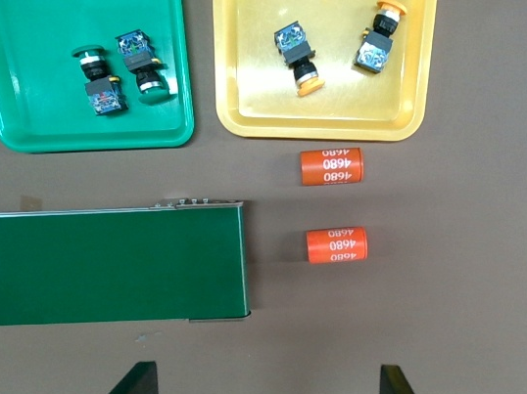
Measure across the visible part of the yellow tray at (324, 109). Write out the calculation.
Actual span: about 26.4 cm
Edges: (215, 70), (428, 70)
Span in the image = 428 - 215 = 213 px
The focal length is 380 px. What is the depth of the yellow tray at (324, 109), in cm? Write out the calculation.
Depth = focal length * actual span / span in the image = 380 * 26.4 / 213 = 47.1 cm
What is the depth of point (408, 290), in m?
0.581
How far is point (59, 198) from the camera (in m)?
0.529
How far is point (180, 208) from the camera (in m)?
0.467
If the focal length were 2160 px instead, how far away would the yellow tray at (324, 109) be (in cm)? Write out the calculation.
Depth = focal length * actual span / span in the image = 2160 * 26.4 / 213 = 267.7 cm
